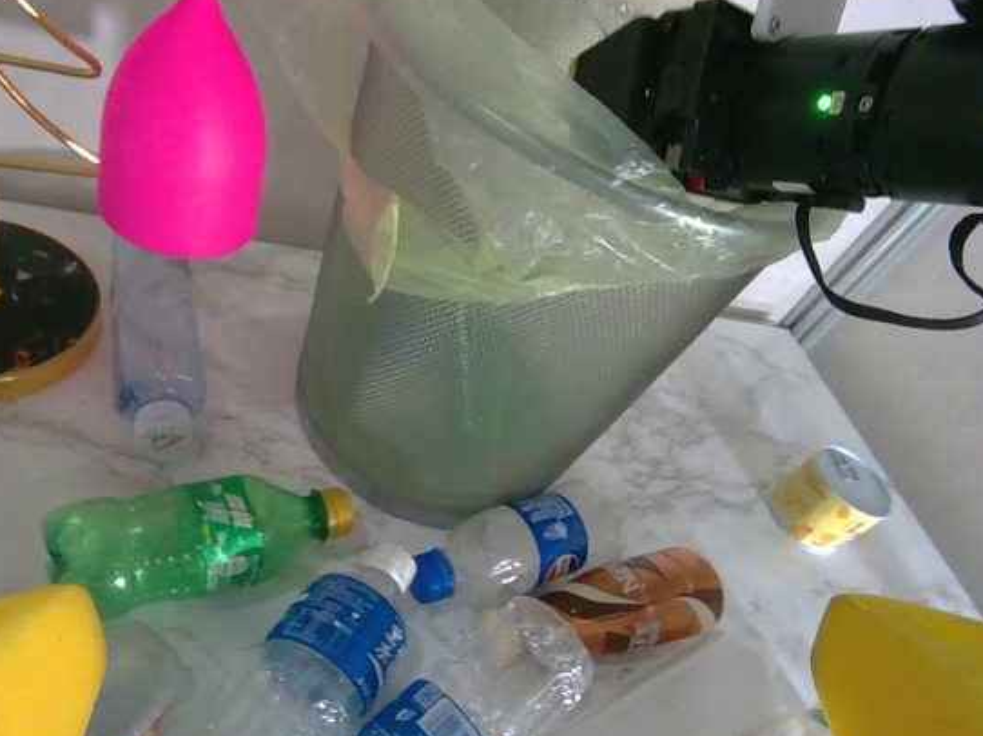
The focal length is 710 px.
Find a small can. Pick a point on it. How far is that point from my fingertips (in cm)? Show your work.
Where the fingertips would meet: pixel (458, 627), depth ≈ 9.5 cm
Small can: pixel (831, 497), depth ≈ 58.4 cm
Ahead = object depth − fingertip depth = 58.4 − 9.5 = 48.9 cm
Right of the fingertips ≈ 31.4 cm
Down from the fingertips ≈ 4.6 cm
Distance = √(ahead² + right² + down²) = √(48.9² + 31.4² + 4.6²) = 58.3 cm
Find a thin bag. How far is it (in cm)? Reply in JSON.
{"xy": [508, 193], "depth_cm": 27.3}
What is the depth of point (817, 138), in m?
0.252
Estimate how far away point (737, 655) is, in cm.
44.8
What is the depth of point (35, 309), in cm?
45.7
